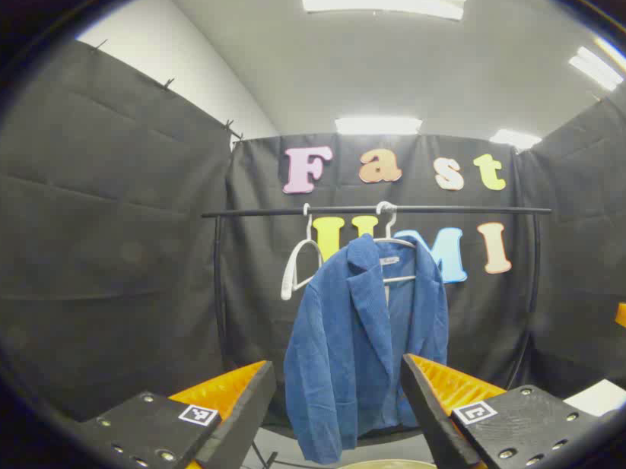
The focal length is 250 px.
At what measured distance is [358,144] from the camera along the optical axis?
1.416 metres

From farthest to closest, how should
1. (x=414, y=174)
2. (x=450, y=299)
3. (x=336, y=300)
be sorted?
(x=414, y=174) → (x=450, y=299) → (x=336, y=300)

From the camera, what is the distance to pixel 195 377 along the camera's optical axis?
34.01 inches

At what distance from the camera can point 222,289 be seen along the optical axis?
1.234 m

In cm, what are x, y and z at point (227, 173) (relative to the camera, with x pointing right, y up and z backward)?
(-54.4, 43.5, -143.0)

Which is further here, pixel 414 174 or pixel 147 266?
pixel 414 174

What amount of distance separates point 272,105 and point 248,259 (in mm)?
2460

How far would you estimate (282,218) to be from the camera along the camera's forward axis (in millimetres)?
1350

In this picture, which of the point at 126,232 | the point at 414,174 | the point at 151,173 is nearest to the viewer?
the point at 126,232

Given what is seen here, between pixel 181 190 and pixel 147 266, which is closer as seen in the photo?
pixel 147 266

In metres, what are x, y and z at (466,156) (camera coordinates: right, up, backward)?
(0.962, 0.574, -1.241)

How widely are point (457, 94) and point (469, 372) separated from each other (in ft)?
10.177

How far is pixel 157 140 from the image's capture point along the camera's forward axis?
898mm

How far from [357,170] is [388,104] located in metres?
1.996

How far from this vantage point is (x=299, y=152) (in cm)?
144.9

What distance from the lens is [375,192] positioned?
1323 millimetres

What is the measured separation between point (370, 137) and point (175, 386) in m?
1.894

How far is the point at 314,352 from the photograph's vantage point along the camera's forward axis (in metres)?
0.396

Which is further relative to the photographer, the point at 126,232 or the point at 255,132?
the point at 255,132

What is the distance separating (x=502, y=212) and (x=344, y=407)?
67.6 cm

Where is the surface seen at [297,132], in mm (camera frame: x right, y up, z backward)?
(-260, 1789, -3458)

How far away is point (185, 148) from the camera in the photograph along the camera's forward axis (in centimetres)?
109.4

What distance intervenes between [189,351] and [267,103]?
302.1 centimetres
